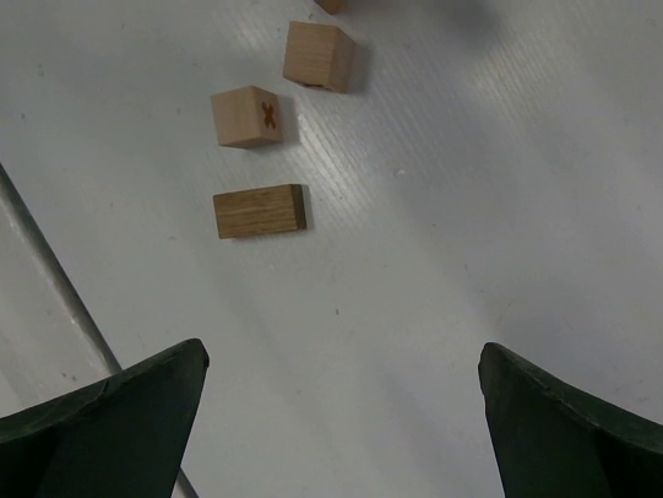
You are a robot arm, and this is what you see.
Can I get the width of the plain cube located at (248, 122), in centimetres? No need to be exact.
around 4 centimetres
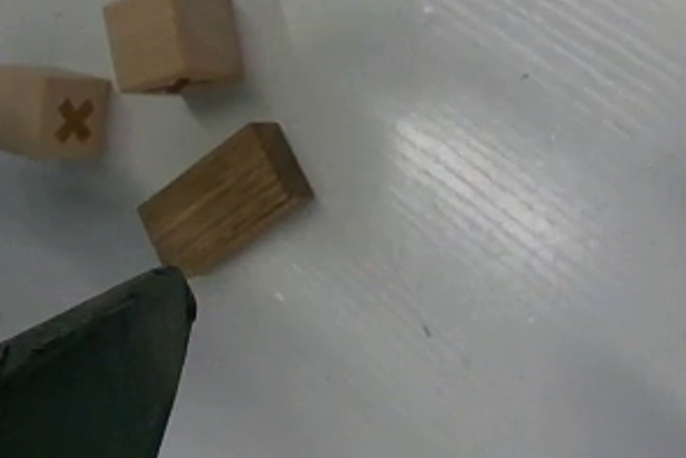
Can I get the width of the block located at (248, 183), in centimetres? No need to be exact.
around 3 centimetres
